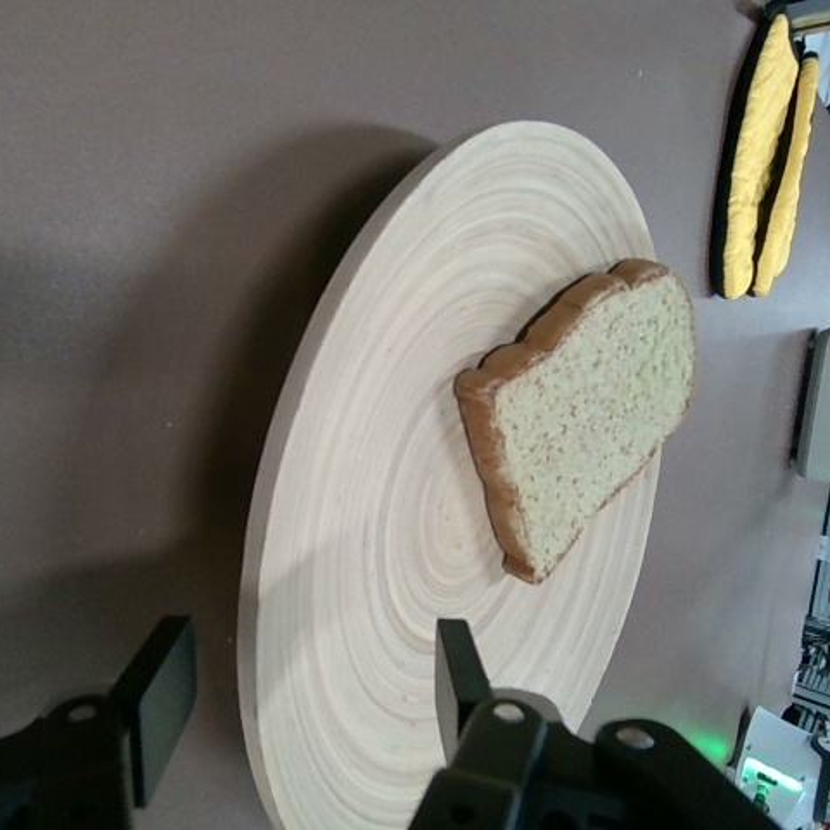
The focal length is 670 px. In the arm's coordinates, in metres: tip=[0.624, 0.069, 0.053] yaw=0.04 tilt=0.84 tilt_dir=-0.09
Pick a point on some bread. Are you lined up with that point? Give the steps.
Bread: pixel (581, 415)
Going straight down, the gripper lands at: (266, 652)
Error right in the image ~ 0.194 m
Error up in the image ~ 0.035 m
Image right, in the arm's axes = (cos(yaw), sin(yaw)) = (cos(0.04), sin(0.04)) = (0.999, 0.040)
Image up, in the arm's axes = (-sin(yaw), cos(yaw)) = (-0.040, 0.999)
Move = error right * image right + error up * image up = 0.194 * (0.999, 0.040) + 0.035 * (-0.040, 0.999) = (0.192, 0.043) m
Target = tip + move = (0.624, 0.069) + (0.192, 0.043) = (0.816, 0.112) m
Length of the move = sqrt(0.192**2 + 0.043**2) = 0.197 m
Lined up (within 0.02 m)? 0.197 >= 0.02, so no
